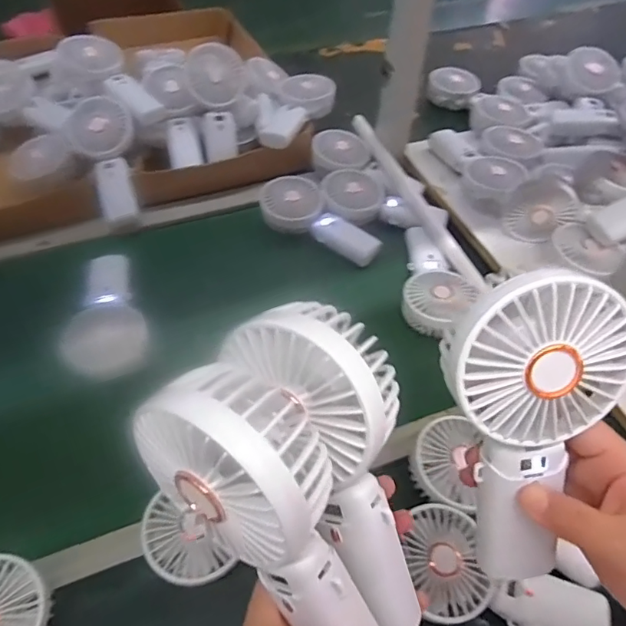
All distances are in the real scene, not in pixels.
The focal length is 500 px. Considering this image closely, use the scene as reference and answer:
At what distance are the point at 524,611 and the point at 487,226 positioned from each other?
0.460 m

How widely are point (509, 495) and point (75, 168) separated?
2.375 feet

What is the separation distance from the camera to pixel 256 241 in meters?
0.710

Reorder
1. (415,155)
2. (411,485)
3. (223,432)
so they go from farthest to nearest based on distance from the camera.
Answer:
(415,155)
(411,485)
(223,432)

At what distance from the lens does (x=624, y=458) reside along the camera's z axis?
258mm

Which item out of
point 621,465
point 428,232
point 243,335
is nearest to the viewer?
point 243,335

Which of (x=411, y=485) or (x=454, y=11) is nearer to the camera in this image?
(x=411, y=485)

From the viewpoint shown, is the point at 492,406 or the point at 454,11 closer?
the point at 492,406

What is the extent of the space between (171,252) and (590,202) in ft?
1.809

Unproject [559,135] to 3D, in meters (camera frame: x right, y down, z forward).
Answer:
(0.377, -0.271, 0.765)

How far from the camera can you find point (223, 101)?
0.747m

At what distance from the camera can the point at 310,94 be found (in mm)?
790

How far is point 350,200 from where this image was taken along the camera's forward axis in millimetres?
715

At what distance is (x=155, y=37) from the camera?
0.971 metres

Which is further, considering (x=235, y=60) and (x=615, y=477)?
(x=235, y=60)

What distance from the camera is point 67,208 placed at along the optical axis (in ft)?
2.337

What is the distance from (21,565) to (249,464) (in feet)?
1.117

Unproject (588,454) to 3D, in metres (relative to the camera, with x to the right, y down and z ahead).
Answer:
(0.149, 0.077, 0.272)

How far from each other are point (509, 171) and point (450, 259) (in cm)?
15.8

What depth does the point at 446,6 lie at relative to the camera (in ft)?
7.406

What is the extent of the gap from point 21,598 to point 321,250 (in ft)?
1.677

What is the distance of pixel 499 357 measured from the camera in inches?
9.24

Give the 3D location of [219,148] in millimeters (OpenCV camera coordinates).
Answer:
(-139, -245, 746)
